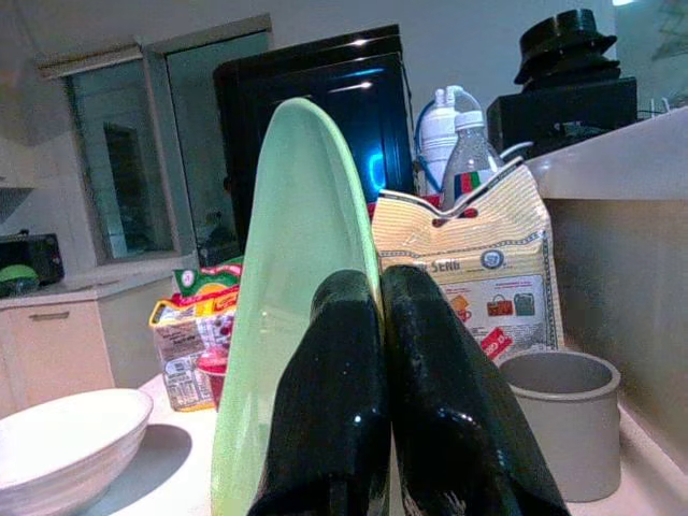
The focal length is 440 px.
Measure how much further back point <24, 489> is relative to point <682, 230>. Give it in inches. Spell it out.
Answer: Three inches
Give the depth of point <682, 434> relative to the camera. Give it in inches. Spell it out.
Answer: Ten inches
Give me the range from the camera to point <255, 228>. Give it in inches. Spell it out.
Answer: Nine inches
At what distance from the camera does point <441, 97> appear? Give it in inches. Spell it out.
Answer: Twenty-five inches
I'd like the distance from the camera to point <483, 267>. Give it in inches. Spell it out.
Answer: Fourteen inches
distance camera point <269, 345>
Give it in inches. Spell it out.
Answer: Nine inches
